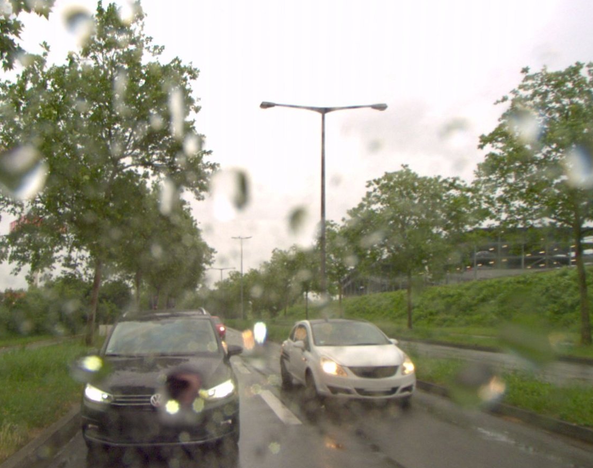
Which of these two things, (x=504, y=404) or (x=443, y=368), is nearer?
(x=504, y=404)

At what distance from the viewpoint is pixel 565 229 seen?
2385 cm

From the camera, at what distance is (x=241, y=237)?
54986 mm

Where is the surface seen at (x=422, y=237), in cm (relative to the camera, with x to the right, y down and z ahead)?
(751, 41, 3354)

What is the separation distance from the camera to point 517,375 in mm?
9837

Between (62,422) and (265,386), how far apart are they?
523 cm

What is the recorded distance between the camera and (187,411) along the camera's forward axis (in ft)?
15.4

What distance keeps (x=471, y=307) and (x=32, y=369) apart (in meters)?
50.5

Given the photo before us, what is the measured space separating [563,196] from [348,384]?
15.4 meters

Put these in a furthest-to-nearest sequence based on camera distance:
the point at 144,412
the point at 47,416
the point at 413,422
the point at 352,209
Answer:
the point at 352,209
the point at 413,422
the point at 47,416
the point at 144,412

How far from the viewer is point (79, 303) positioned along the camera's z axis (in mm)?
34209

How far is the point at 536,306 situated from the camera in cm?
4464

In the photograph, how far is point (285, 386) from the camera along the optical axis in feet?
35.0

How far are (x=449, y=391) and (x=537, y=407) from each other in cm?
180

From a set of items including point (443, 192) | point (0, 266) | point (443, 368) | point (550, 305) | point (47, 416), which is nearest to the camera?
point (47, 416)

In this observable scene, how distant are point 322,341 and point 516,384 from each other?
3759 millimetres

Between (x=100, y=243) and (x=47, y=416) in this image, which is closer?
(x=47, y=416)

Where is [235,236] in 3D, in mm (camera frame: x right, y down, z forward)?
(-7285, 320, 54633)

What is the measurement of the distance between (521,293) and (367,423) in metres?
46.2

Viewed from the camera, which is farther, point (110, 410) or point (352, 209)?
point (352, 209)

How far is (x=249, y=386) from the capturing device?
1050 cm

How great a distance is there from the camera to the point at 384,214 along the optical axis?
35.4 m

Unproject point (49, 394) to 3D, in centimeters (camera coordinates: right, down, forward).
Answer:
(-480, 305, 833)
